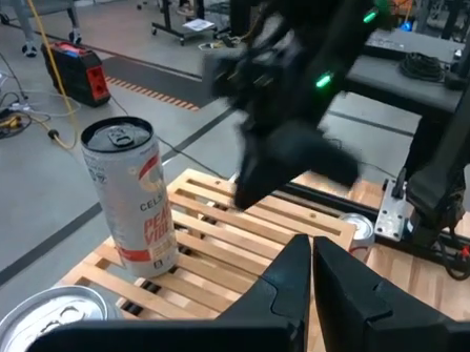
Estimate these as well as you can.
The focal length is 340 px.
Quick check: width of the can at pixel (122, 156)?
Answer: 0.05 metres
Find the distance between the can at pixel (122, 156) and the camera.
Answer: 0.26 metres
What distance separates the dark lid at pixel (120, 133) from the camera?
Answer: 0.27 metres
